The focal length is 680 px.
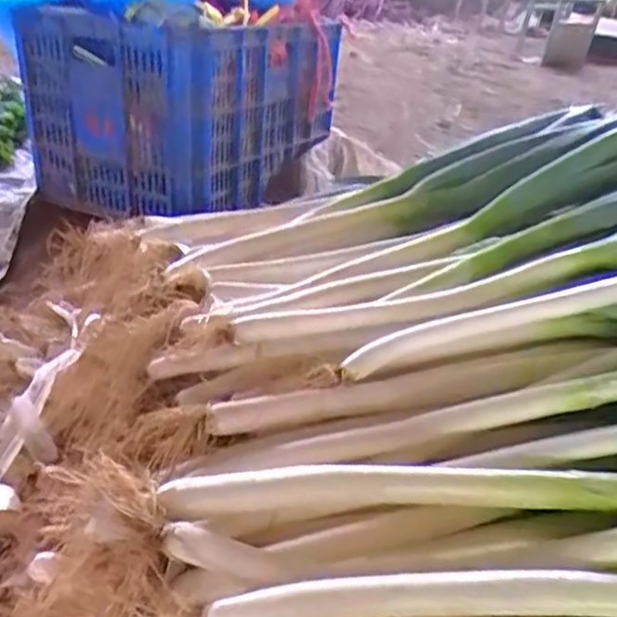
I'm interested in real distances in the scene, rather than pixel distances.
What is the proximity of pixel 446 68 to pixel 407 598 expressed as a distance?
191.2 centimetres

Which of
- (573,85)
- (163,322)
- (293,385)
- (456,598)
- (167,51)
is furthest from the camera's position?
(573,85)

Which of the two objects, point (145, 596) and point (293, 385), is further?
point (293, 385)

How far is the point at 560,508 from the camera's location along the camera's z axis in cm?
47.7

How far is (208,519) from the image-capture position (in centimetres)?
46.5

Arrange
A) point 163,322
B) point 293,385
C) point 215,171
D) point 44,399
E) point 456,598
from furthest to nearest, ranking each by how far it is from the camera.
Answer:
point 215,171 > point 44,399 > point 163,322 > point 293,385 > point 456,598

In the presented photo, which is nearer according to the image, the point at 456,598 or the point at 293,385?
the point at 456,598

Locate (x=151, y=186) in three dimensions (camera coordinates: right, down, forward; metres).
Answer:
(-0.279, -0.216, 1.203)

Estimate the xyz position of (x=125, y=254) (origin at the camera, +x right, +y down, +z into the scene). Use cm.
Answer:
(-22.2, -6.5, 82.1)

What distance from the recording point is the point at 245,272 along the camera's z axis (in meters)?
0.718

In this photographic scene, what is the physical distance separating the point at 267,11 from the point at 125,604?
97.7 centimetres

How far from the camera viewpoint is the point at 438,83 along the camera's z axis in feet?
6.943

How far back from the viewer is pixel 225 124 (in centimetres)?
116.7

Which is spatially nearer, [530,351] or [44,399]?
[530,351]

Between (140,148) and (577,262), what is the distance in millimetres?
807

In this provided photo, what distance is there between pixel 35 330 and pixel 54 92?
0.547 m

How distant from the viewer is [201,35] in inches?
42.45

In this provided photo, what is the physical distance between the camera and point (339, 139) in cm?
154.4

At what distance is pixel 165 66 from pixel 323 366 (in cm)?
71.2

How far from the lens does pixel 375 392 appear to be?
0.558 m

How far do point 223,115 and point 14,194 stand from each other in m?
0.452

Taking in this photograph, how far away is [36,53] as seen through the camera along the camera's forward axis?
3.902 feet

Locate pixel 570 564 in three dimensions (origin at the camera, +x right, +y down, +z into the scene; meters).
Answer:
(0.169, 0.166, 0.435)
